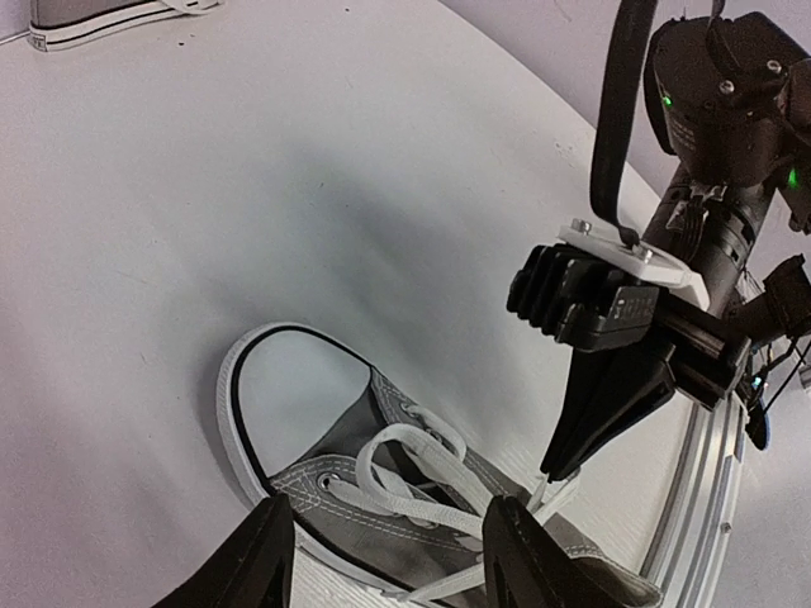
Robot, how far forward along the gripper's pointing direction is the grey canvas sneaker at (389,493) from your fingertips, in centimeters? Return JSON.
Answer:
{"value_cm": 5.1}
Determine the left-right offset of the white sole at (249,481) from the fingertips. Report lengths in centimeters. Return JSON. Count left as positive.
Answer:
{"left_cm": 6.3}
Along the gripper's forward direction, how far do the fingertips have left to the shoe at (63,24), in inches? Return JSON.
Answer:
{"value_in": 10.5}
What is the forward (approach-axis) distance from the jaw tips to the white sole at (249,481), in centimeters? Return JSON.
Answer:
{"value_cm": 5.4}
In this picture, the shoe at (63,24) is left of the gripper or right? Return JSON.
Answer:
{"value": "left"}
